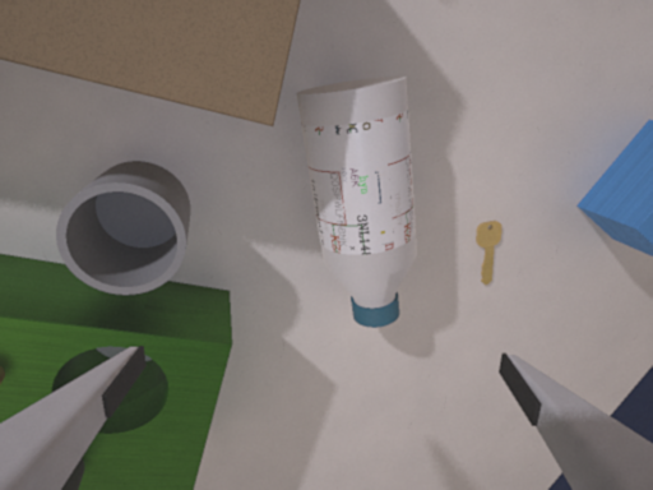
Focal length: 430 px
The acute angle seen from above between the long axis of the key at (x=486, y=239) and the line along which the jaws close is 83 degrees.
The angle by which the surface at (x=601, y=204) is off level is 90 degrees.
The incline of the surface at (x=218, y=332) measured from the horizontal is 90 degrees.
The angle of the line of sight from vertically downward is 26 degrees.
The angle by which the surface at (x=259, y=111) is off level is 0 degrees.
